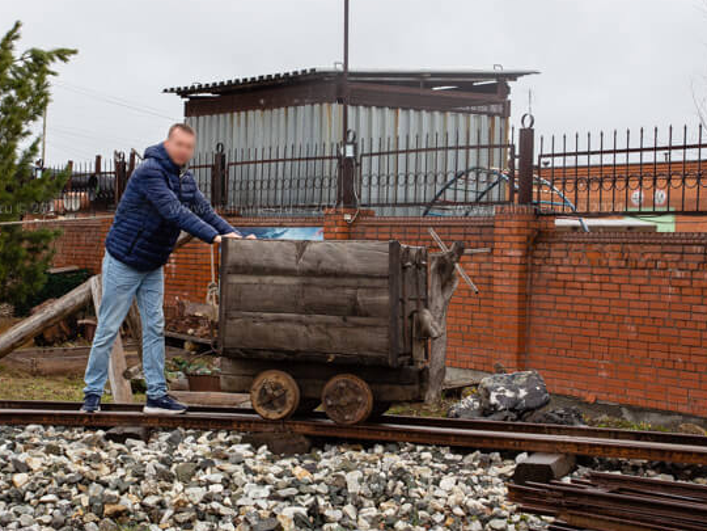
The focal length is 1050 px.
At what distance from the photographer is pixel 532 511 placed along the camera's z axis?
5.07 meters

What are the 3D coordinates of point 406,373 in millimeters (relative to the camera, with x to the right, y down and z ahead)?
(329, 678, 6767)

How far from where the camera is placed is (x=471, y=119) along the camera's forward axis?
1926 cm

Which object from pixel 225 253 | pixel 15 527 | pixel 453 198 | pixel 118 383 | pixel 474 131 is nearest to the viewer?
pixel 15 527

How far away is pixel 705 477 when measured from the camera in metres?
6.86

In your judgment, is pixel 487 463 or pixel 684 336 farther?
pixel 684 336

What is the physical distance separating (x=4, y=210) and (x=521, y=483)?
36.8 ft

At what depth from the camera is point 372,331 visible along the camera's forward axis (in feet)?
21.5

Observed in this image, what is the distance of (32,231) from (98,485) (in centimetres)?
1009

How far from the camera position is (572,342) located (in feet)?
36.4

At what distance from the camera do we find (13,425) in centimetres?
727

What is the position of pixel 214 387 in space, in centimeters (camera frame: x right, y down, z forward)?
(-122, 106, 916)

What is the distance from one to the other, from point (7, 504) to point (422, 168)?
9086 mm

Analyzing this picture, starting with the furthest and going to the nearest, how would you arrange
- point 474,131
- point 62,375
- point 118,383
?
1. point 474,131
2. point 62,375
3. point 118,383

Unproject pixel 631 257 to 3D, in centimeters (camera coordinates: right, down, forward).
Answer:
(271, -9, 1060)

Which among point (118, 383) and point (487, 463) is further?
point (118, 383)

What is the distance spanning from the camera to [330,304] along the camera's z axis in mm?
6634

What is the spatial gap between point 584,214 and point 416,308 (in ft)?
15.0

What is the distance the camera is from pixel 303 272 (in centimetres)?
668

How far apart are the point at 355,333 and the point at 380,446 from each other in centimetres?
90

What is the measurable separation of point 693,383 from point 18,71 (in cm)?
1028

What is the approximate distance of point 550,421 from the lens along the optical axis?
29.9 ft

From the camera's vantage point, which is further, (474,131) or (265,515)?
(474,131)
